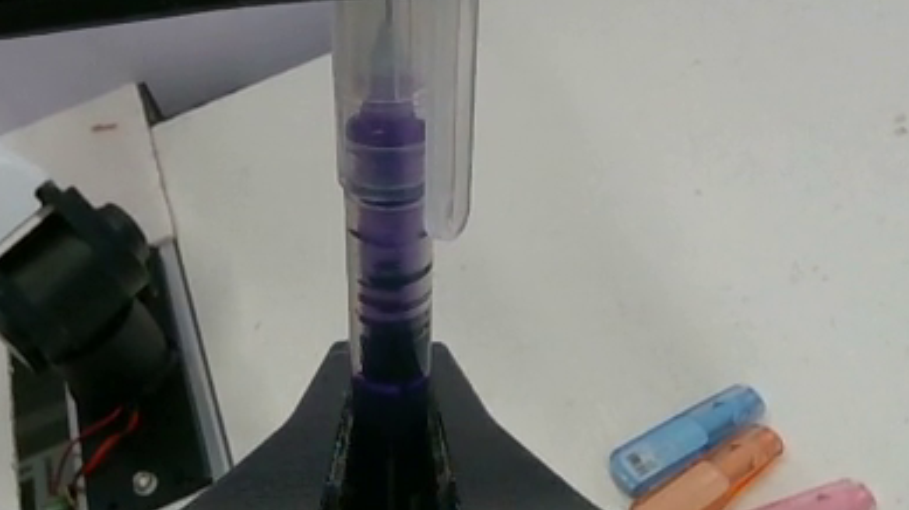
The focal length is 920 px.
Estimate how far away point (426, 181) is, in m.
0.10
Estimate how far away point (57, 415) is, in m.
0.56
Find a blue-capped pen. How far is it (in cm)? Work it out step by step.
Pixel: (662, 450)
Edge pixels: (616, 479), (756, 395)
Size in pixels = √((756 - 616)² + (479 - 395)²) = 163 px
Real size ≈ 8.5 cm
Depth = focal length × real size / size in pixels = 920 × 8.5 / 163 = 48.0 cm
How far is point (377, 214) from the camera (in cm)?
9.7
